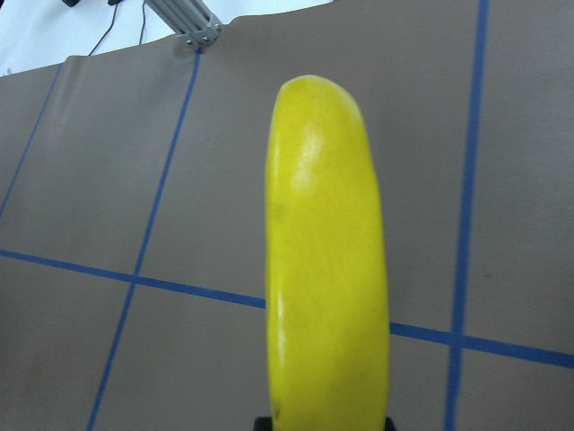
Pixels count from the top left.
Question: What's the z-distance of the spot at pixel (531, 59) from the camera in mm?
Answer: 384

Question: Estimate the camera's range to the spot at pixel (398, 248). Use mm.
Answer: 383

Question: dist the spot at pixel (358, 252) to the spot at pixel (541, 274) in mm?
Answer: 261

